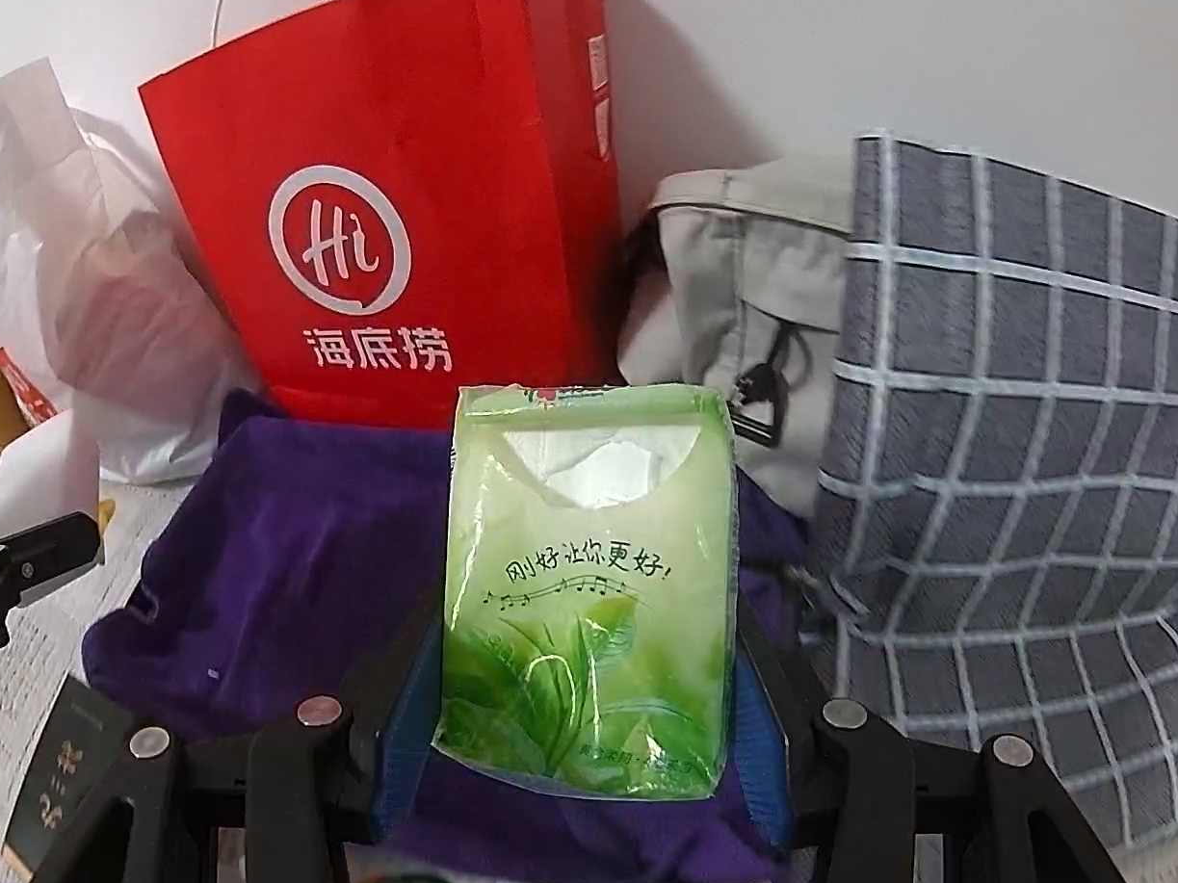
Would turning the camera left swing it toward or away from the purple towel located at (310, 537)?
toward
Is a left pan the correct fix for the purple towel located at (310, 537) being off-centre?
yes
